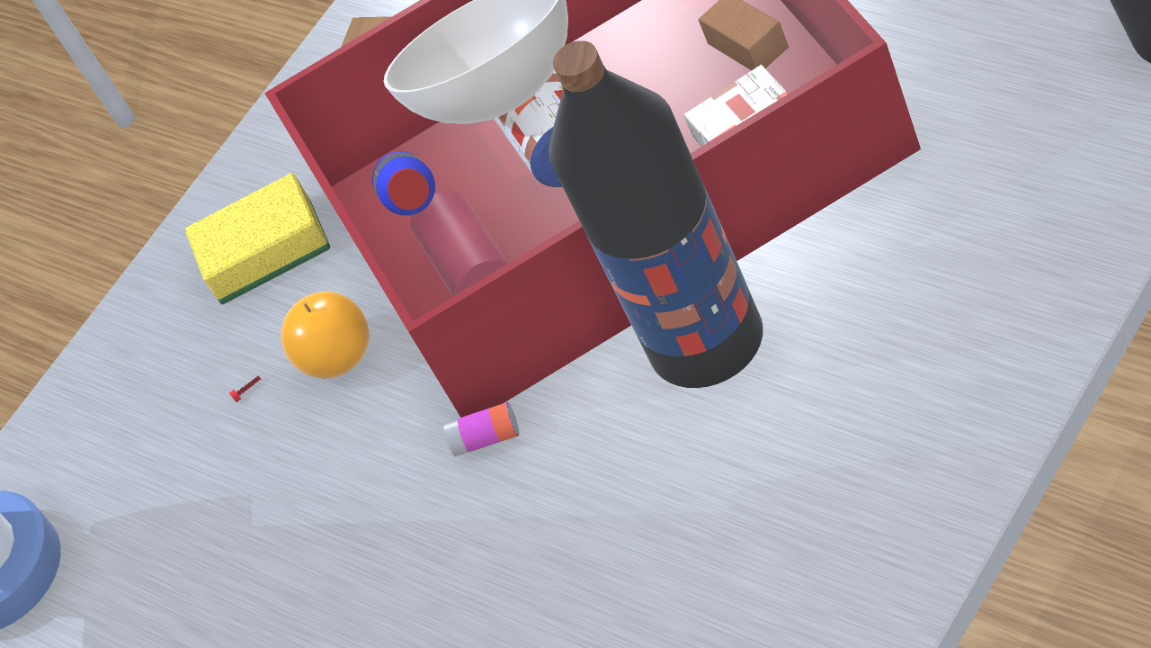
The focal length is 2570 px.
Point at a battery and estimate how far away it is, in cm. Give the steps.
Location: (481, 429)
Edges: (446, 441), (516, 417)
Size in the image = √((516 - 446)² + (441 - 417)²) = 74 px
Actual size ≈ 5.4 cm
Distance from the camera = focal length · actual size / size in the image = 2570 · 5.4 / 74 = 187.5 cm
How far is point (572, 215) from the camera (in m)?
1.999
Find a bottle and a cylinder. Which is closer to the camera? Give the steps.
Bottle: at (651, 223), depth ≈ 172.0 cm
Cylinder: at (456, 241), depth ≈ 195.2 cm
Compare the depths: 172.0 < 195.2
Answer: bottle
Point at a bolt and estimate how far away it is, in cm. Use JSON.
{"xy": [244, 389], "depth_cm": 199.3}
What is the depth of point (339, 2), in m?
2.239
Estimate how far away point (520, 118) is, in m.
1.994
